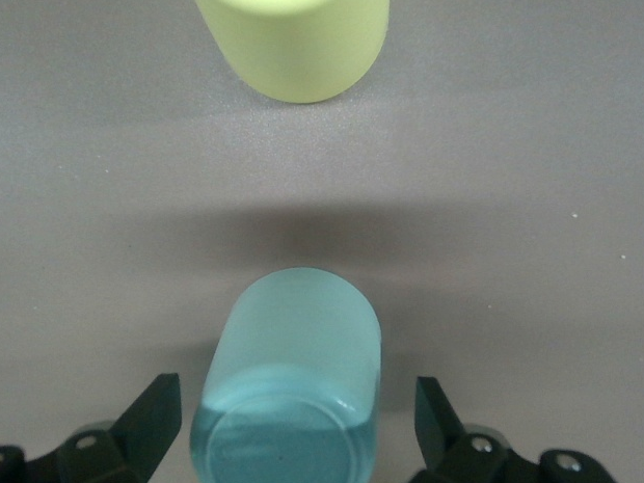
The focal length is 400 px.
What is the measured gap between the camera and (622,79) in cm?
17.2

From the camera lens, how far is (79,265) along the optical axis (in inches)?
7.60

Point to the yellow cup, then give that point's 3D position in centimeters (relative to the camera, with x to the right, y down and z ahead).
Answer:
[295, 36], at (-0.8, -5.8, 11.4)

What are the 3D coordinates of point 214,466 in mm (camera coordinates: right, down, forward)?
(-30, 64, 114)

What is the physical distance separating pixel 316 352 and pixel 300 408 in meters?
0.018

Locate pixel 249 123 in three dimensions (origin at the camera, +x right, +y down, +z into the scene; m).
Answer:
(-0.032, -0.053, 0.180)

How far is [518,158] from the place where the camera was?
0.179m

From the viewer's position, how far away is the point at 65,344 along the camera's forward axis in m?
0.200

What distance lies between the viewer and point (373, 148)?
0.592ft

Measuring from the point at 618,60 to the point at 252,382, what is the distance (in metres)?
0.198

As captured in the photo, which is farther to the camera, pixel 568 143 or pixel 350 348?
pixel 568 143

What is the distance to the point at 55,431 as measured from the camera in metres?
0.209

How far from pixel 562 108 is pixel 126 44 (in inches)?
7.64

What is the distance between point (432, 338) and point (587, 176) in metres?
0.103

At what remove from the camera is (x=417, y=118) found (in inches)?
6.99

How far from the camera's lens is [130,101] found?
17.9cm

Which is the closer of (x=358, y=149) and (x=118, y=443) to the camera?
(x=118, y=443)

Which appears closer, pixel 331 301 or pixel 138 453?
pixel 138 453
